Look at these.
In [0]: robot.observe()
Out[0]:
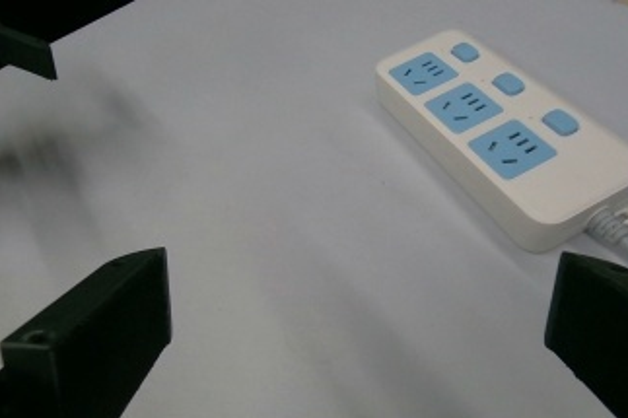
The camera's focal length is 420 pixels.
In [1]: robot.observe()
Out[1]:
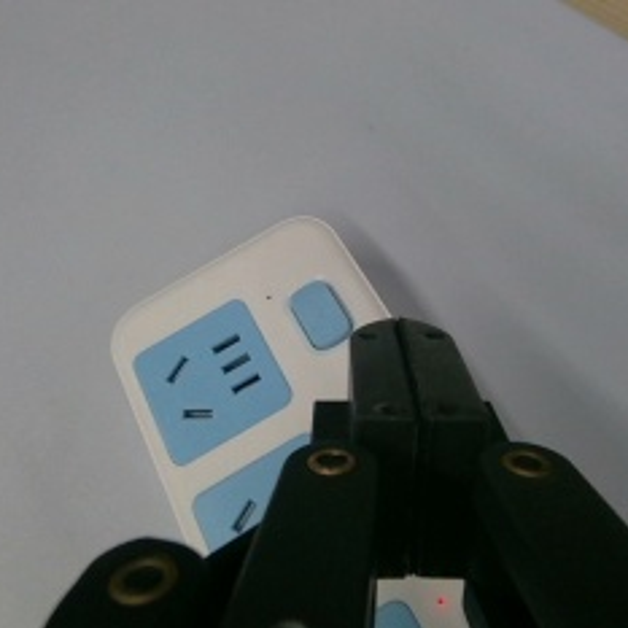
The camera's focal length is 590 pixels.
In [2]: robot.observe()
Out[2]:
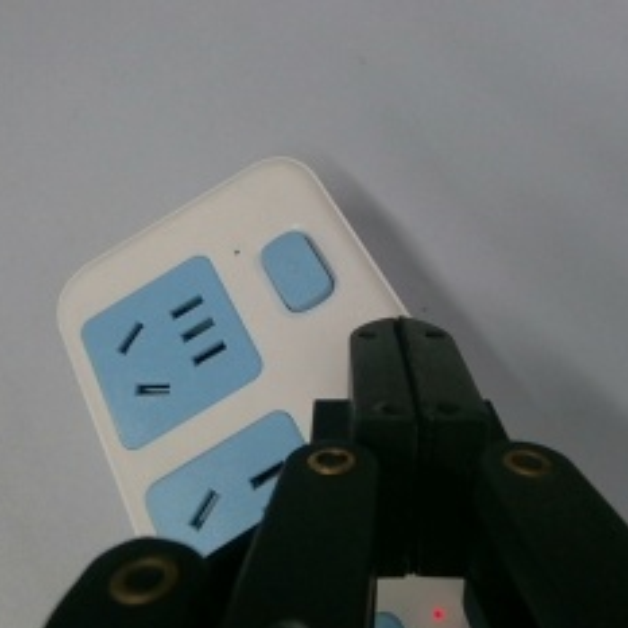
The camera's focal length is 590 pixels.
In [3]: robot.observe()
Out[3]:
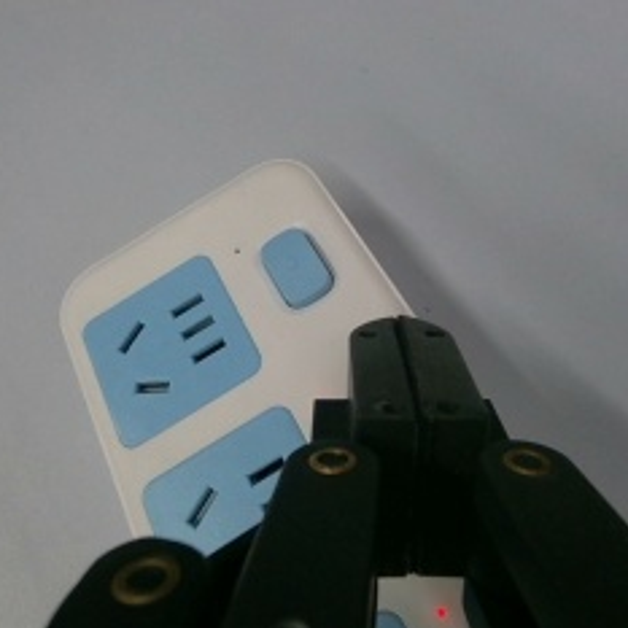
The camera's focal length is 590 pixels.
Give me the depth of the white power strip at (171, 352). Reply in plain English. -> 12.6 centimetres or so.
